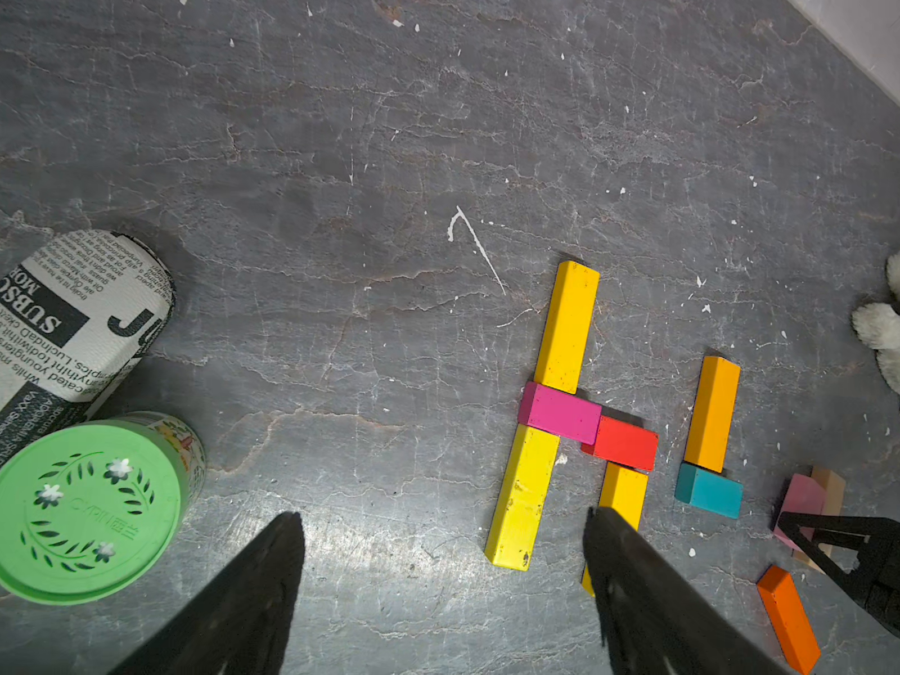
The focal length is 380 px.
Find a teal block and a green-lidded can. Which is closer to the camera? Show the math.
Teal block: at (707, 490), depth ≈ 31.7 cm
Green-lidded can: at (84, 504), depth ≈ 15.7 cm
Comparison: 15.7 < 31.7
Closer to the camera: green-lidded can
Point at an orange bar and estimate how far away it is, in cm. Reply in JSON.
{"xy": [778, 592], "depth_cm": 34.2}
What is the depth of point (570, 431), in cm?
27.7
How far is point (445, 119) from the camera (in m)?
0.274
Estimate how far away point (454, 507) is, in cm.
26.1
